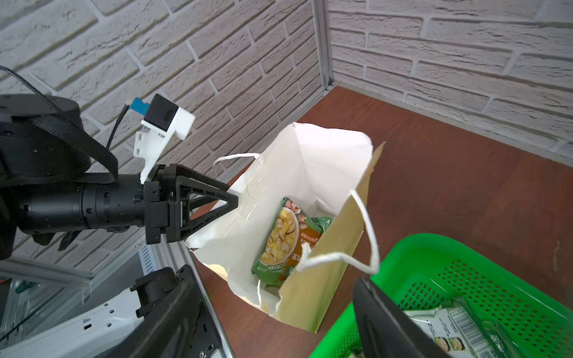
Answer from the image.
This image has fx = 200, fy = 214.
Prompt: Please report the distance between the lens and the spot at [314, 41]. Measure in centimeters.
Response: 68.6 centimeters

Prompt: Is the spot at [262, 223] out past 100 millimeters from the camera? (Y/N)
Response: Y

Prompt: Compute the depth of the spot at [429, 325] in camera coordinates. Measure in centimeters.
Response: 29.8 centimeters

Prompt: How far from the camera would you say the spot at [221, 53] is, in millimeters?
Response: 530 millimeters

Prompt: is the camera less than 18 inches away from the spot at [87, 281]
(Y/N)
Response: N

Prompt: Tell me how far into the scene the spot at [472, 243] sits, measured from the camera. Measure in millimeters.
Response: 367 millimeters

